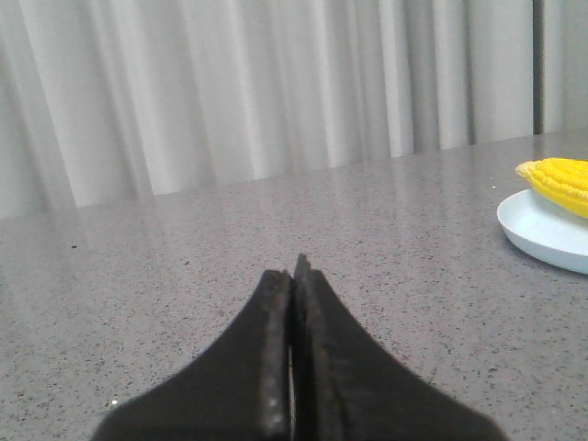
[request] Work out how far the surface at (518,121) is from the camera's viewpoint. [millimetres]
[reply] It's about 767 millimetres away.
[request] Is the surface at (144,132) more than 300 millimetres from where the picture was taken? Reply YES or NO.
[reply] YES
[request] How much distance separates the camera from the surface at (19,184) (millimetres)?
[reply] Estimated at 736 millimetres.
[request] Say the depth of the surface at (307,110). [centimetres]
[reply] Approximately 74.5 centimetres.
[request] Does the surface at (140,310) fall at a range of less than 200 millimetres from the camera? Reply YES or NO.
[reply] NO
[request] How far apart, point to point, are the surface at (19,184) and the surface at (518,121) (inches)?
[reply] It's about 32.7 inches.
